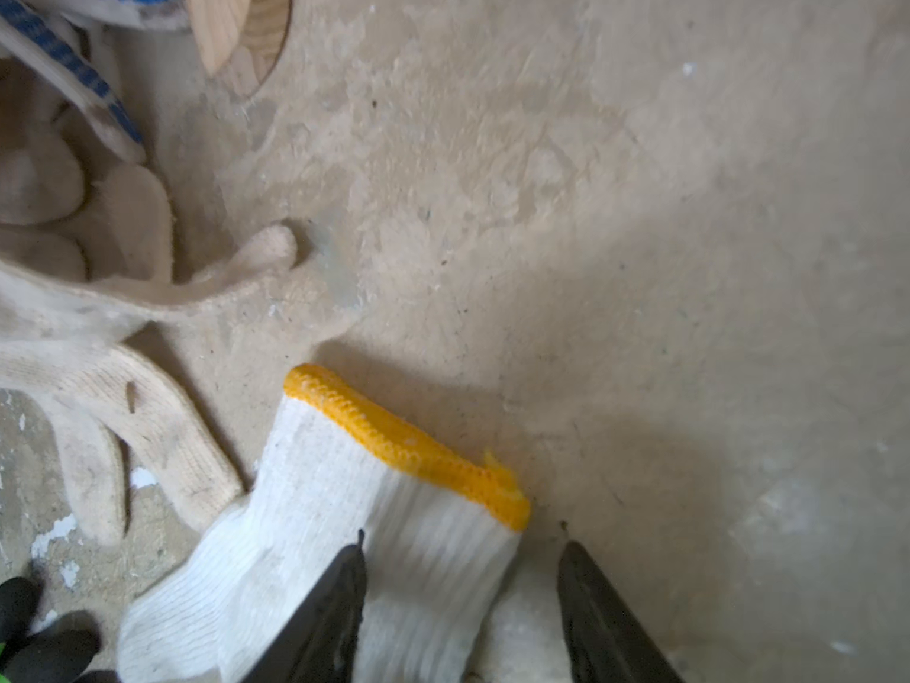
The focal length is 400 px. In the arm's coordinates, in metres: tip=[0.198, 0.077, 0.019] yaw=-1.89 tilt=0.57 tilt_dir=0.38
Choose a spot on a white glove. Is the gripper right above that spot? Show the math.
White glove: at (359, 509)
Going straight down, the gripper lands at: (465, 559)
Error right in the image ≈ -0.028 m
Error up in the image ≈ 0.010 m
Image right, in the arm's axes = (cos(yaw), sin(yaw)) = (cos(-1.89), sin(-1.89)) = (-0.314, -0.949)
Image up, in the arm's axes = (-sin(yaw), cos(yaw)) = (0.949, -0.314)
Move = error right × image right + error up × image up = -0.028 × (-0.314, -0.949) + 0.010 × (0.949, -0.314) = (0.018, 0.023) m
Goal = tip + move = (0.198, 0.077) + (0.018, 0.023) = (0.216, 0.100) m
Distance to move = √(0.018² + 0.023²) = 0.029 m
Lined up (within 0.02 m)? 0.029 ≥ 0.02, so no
